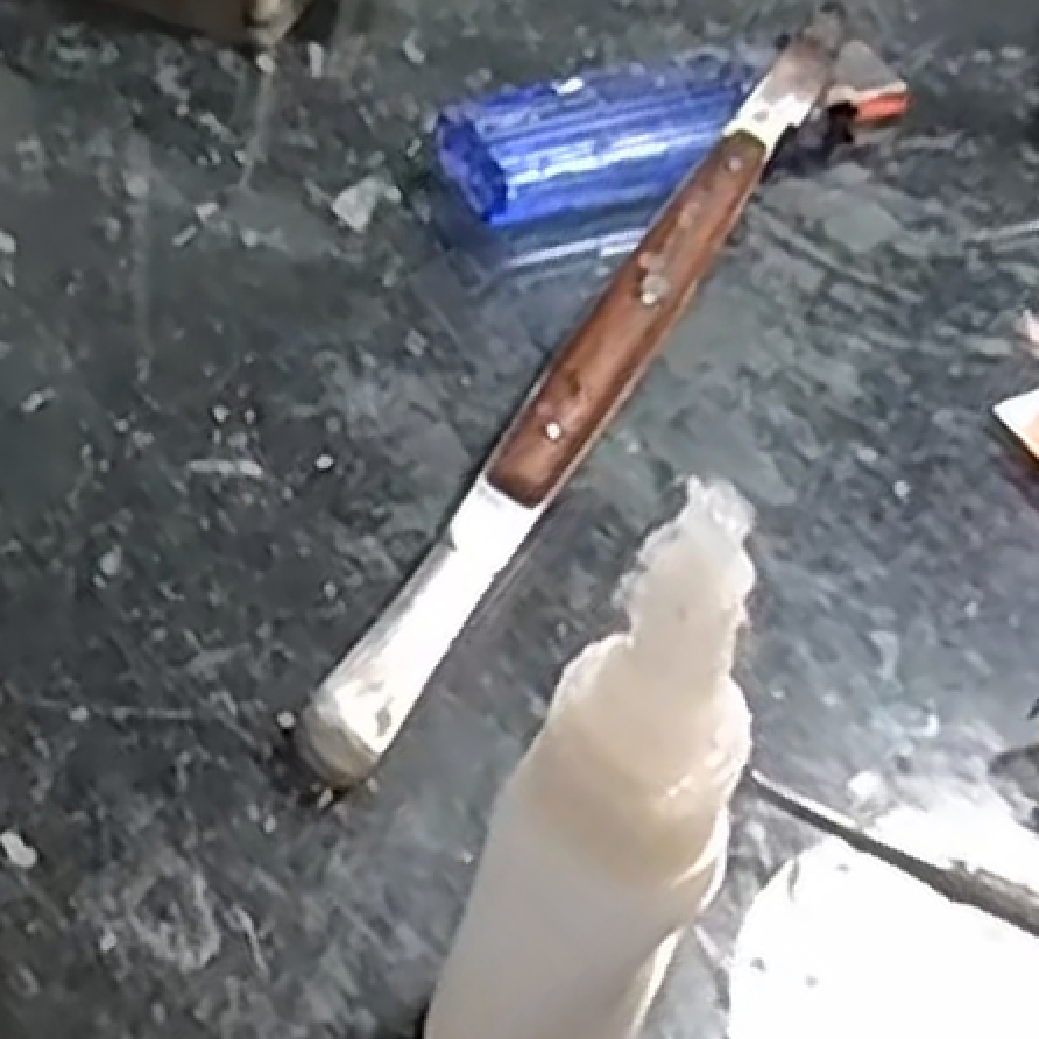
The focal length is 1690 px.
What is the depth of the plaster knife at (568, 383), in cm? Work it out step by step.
Edge pixels: (833, 14), (312, 776)
Real size parallel to the image plane ≈ 13.9 cm
Apparent size = √((833 - 312)² + (776 - 14)²) = 923 px
Distance = focal length × real size / apparent size = 1690 × 13.9 / 923 = 25.5 cm
